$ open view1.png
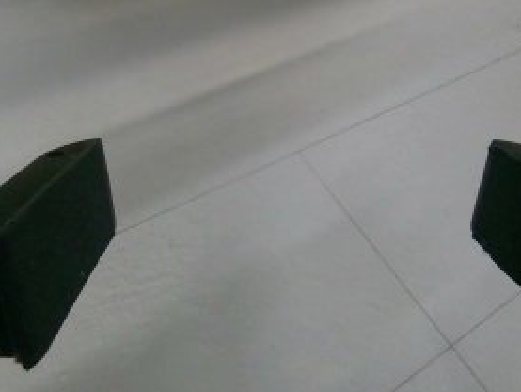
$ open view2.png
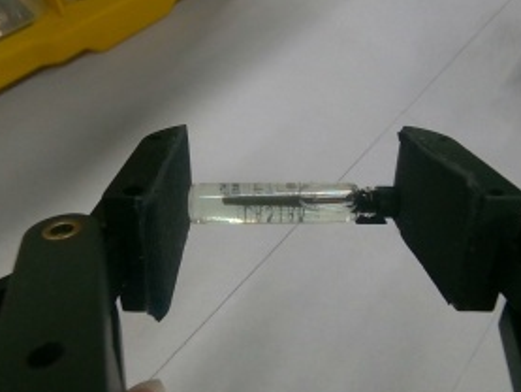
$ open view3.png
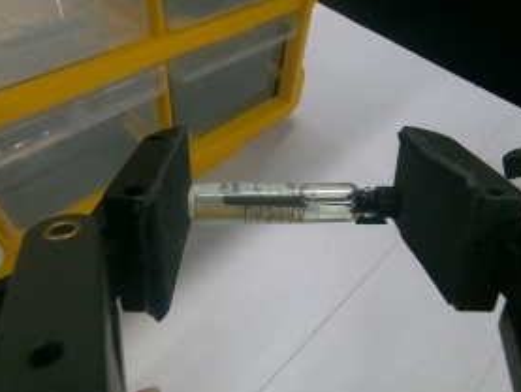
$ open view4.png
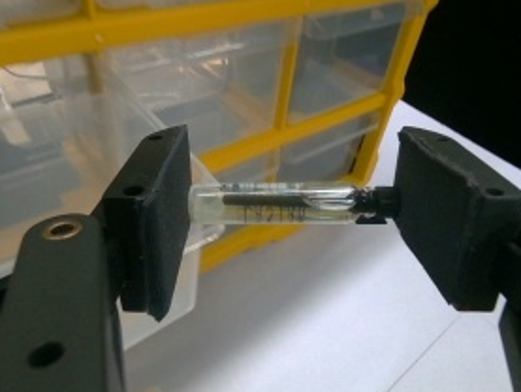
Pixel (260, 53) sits 24.4 centimetres from the camera.
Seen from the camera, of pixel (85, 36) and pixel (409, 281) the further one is pixel (409, 281).
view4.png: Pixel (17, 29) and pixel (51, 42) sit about 1.2 centimetres from each other.
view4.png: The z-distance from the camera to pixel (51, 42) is 16.0 centimetres.
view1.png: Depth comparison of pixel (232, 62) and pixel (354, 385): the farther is pixel (232, 62).
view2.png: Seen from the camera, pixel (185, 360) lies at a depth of 16.0 centimetres.
